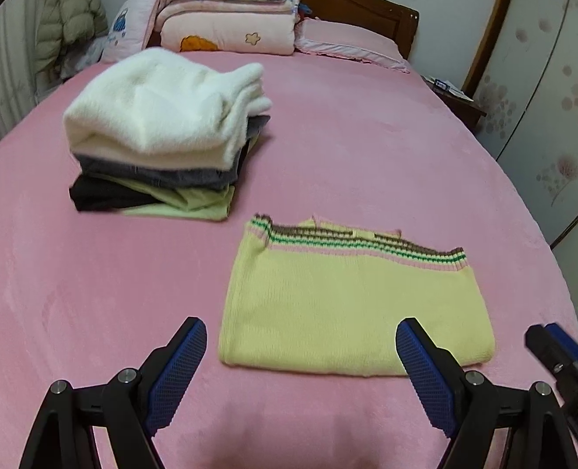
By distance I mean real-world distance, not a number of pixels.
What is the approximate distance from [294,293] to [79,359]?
247 millimetres

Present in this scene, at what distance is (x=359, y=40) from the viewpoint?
114.7cm

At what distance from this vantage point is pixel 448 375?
0.203 ft

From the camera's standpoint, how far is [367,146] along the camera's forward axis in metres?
0.54

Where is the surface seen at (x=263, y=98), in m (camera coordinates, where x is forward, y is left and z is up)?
(0.427, 0.046, 0.238)

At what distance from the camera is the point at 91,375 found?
0.19 meters

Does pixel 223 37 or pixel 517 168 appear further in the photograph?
pixel 517 168

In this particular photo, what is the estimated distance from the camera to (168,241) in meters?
0.32

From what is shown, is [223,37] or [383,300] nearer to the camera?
[383,300]

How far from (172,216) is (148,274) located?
9.4cm

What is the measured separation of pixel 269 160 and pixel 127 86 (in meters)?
0.27

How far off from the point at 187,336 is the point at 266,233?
0.23 metres

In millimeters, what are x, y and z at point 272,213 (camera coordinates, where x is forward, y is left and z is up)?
(373, 23, 29)

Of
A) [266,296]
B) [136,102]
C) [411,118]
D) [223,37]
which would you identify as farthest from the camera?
[223,37]

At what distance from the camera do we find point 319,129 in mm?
556

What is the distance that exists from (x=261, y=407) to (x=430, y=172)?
1.774ft

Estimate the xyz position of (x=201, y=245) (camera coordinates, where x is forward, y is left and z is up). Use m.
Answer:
(0.324, 0.109, -0.013)

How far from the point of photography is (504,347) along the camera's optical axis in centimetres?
25.8

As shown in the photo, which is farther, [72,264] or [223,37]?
[223,37]

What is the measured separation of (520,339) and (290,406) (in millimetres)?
349

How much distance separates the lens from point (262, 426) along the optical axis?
0.19m

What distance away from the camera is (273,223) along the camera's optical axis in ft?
1.19

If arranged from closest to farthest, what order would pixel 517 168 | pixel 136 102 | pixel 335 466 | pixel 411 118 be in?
pixel 335 466 < pixel 136 102 < pixel 411 118 < pixel 517 168
